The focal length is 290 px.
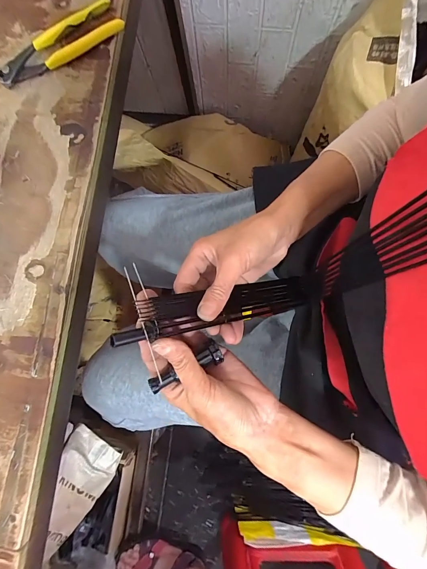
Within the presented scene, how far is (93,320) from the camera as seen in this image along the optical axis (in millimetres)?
1040

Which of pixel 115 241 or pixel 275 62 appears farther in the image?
pixel 275 62

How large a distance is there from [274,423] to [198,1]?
2.501 ft

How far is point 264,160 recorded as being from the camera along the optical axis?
3.086 feet

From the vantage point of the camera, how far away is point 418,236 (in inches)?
7.46

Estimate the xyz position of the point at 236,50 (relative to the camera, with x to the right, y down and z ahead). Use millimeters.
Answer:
(55, -558, 673)

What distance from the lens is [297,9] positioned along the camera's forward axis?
0.566m

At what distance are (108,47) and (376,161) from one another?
1.154 ft

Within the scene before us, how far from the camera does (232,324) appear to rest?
27.8 cm

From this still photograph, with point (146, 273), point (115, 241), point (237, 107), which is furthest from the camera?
point (237, 107)

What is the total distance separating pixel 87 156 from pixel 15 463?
34.1cm

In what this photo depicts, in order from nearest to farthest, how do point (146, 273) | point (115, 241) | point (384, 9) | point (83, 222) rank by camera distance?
point (83, 222) < point (115, 241) < point (146, 273) < point (384, 9)

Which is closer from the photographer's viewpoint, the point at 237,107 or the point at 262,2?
the point at 262,2

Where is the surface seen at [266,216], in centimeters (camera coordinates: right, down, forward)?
(4.9, -6.4, 27.1)

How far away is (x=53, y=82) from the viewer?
13.85 inches

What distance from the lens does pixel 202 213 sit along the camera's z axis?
0.410 metres

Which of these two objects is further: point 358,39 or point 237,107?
point 237,107

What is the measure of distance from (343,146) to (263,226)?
5.93 inches

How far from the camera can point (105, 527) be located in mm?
790

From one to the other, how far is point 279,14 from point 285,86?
0.189 meters

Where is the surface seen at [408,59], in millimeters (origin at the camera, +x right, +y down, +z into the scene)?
(342, -396, 499)

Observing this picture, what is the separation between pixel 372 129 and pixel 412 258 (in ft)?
0.693

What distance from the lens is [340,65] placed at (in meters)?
0.555
